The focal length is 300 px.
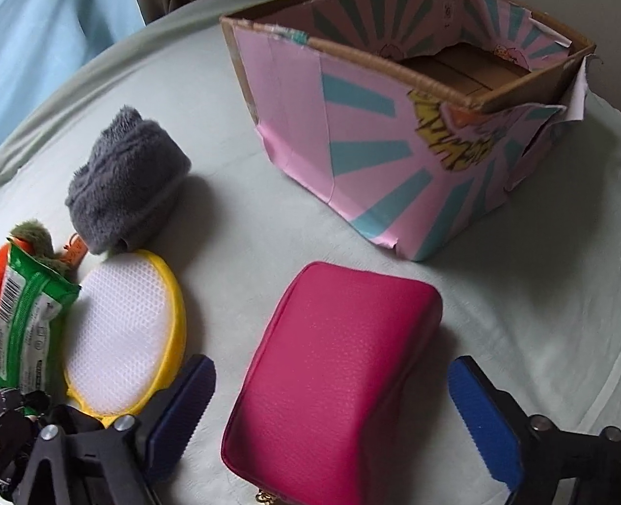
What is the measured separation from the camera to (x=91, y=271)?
0.179m

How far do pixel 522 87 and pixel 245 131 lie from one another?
208 mm

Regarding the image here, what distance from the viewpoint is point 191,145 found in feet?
0.770

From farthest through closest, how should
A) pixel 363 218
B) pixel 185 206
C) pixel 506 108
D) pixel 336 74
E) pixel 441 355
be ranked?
pixel 185 206
pixel 363 218
pixel 441 355
pixel 336 74
pixel 506 108

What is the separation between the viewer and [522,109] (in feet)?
0.259

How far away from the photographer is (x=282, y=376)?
105 mm

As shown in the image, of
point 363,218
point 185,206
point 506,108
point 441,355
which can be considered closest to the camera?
point 506,108

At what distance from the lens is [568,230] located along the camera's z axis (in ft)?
0.504

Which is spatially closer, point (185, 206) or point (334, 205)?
point (334, 205)

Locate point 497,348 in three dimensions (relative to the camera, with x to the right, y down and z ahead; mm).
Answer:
(100, 50, 133)

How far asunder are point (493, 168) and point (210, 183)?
18.3cm

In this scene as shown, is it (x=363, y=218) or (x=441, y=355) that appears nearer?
(x=441, y=355)

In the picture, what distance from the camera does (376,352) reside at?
0.100m

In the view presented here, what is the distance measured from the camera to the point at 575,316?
0.129 metres

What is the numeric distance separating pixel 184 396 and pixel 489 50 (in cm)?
43.3

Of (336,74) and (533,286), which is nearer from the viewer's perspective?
(336,74)

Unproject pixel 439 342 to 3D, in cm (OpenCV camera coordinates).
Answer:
(6.6, 4.6, 14.0)

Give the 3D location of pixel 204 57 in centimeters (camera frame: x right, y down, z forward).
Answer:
(-14.6, -26.6, 32.9)

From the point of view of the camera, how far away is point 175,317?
154 millimetres

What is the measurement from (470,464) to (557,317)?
0.325 ft

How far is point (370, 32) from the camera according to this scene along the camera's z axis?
0.206 metres

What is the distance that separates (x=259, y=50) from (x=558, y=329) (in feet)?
0.747

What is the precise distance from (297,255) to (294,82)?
3.73 inches
